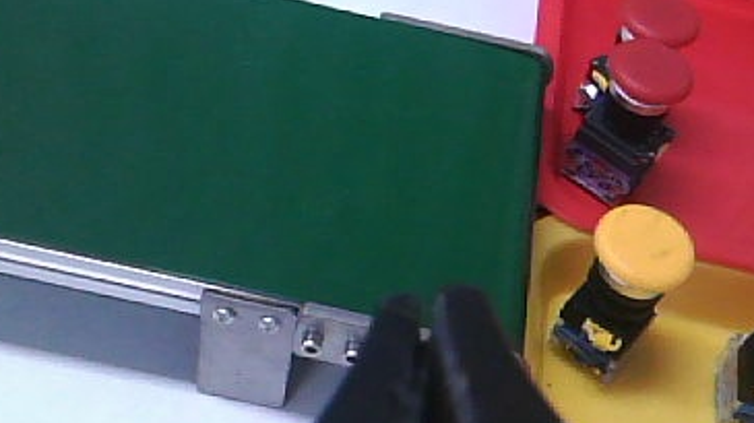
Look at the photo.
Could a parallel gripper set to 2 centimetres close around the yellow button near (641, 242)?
no

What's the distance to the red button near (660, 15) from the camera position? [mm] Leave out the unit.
469

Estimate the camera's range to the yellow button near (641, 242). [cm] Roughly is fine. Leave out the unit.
38

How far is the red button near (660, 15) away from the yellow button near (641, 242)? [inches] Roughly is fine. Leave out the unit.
5

